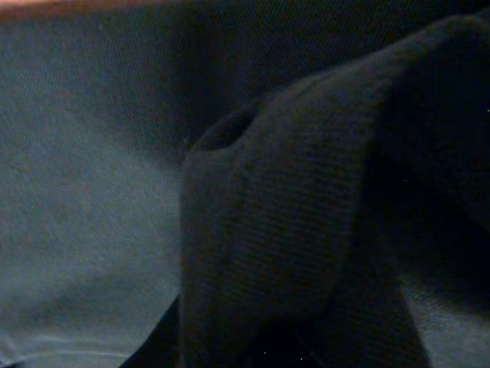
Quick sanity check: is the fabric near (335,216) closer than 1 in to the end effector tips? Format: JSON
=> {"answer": false}
